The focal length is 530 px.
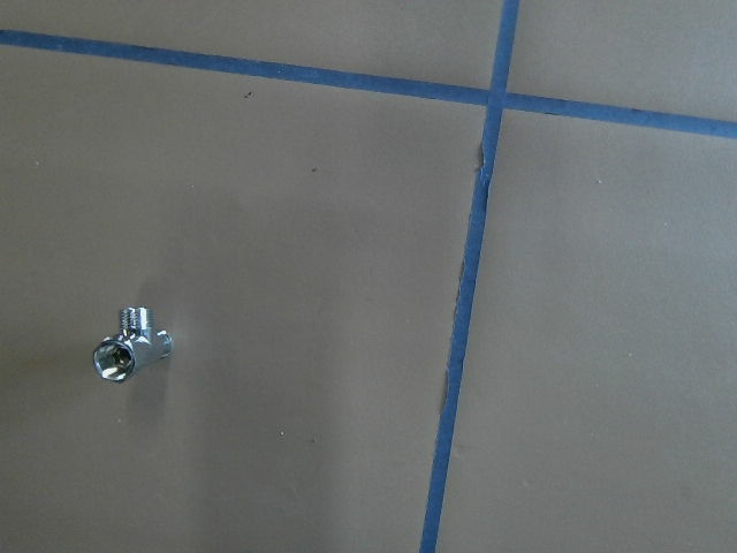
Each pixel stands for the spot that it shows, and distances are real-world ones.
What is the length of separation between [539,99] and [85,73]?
0.297 m

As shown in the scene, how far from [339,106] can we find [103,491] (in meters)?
0.303

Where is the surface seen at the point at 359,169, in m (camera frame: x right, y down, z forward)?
(-0.007, -0.068, 0.347)

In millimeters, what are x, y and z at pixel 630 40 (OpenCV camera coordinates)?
(166, -149, 338)

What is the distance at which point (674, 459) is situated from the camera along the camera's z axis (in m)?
0.346

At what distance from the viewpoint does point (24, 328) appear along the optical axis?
0.358m

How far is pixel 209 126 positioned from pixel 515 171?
20.2cm

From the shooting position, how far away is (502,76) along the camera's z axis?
341 mm

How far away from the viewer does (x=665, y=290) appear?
1.124 feet

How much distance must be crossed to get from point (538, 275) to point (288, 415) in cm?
18.8

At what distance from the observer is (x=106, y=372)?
300 millimetres

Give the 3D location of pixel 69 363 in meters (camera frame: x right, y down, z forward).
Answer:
(-0.202, 0.060, 0.358)

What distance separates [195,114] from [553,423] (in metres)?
0.310

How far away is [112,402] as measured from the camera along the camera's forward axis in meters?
0.358

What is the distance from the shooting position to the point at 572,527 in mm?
349

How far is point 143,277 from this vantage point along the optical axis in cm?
35.4

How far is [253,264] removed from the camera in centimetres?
35.1

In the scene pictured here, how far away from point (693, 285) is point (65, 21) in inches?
17.55
